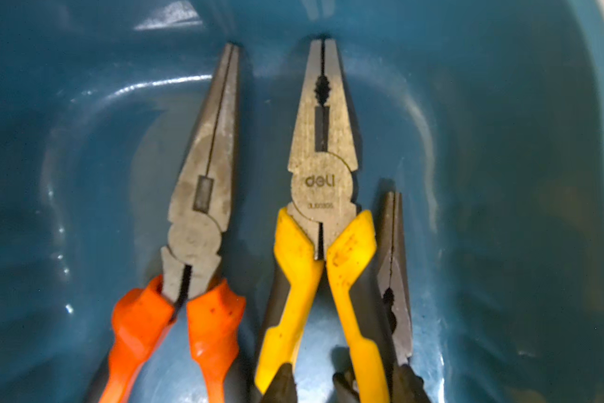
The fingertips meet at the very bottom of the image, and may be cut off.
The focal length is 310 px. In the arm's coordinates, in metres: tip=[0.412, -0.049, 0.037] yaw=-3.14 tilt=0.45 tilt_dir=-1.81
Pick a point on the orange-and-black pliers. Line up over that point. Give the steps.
Orange-and-black pliers: at (144, 316)
Going straight down, the gripper lands at: (331, 337)
Offset right in the picture ≈ -0.062 m
Offset up in the picture ≈ 0.016 m
Picture right, in the arm's axes = (cos(yaw), sin(yaw)) = (cos(-3.14), sin(-3.14)) = (-1.000, -0.002)
Picture up, in the arm's axes = (-sin(yaw), cos(yaw)) = (0.002, -1.000)
Move = offset right * picture right + offset up * picture up = -0.062 * (-1.000, -0.002) + 0.016 * (0.002, -1.000) = (0.062, -0.016) m
New position = tip + move = (0.412, -0.049) + (0.062, -0.016) = (0.474, -0.065) m
Distance to move = sqrt(0.062^2 + (-0.016)^2) = 0.064 m
Already lined up (within 0.02 m)? 0.064 >= 0.02, so no
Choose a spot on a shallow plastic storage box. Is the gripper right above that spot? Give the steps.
Shallow plastic storage box: at (56, 39)
Going straight down, the gripper lands at: (331, 337)
Offset right in the picture ≈ -0.078 m
Offset up in the picture ≈ 0.093 m
Picture right, in the arm's axes = (cos(yaw), sin(yaw)) = (cos(-3.14), sin(-3.14)) = (-1.000, -0.002)
Picture up, in the arm's axes = (-sin(yaw), cos(yaw)) = (0.002, -1.000)
Move = offset right * picture right + offset up * picture up = -0.078 * (-1.000, -0.002) + 0.093 * (0.002, -1.000) = (0.078, -0.093) m
New position = tip + move = (0.412, -0.049) + (0.078, -0.093) = (0.490, -0.142) m
Distance to move = sqrt(0.078^2 + (-0.093)^2) = 0.121 m
Lined up (within 0.02 m)? 0.121 >= 0.02, so no
